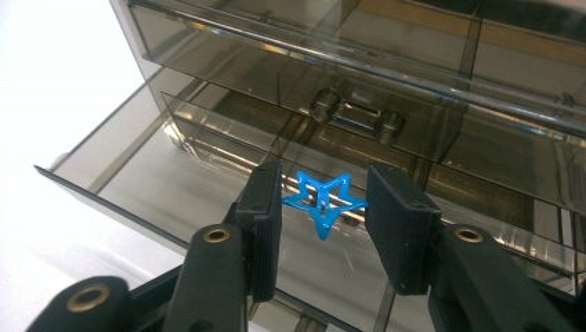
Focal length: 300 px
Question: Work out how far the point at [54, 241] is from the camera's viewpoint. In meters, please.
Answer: 0.166 meters

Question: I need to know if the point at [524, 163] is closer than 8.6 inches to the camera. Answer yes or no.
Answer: yes

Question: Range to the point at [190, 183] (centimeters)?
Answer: 19.1 centimeters

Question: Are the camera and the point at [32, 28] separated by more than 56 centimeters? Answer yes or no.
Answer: no

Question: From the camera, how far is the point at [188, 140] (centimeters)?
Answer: 20.9 centimeters

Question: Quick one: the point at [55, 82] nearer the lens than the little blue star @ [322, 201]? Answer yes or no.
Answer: no

